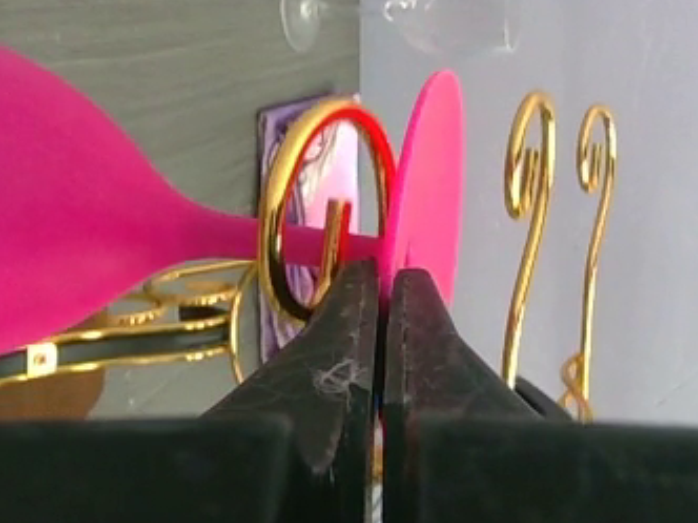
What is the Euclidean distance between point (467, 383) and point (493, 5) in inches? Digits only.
20.9

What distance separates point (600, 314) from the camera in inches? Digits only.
33.2

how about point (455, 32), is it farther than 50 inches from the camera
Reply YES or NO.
NO

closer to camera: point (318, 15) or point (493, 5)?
point (493, 5)

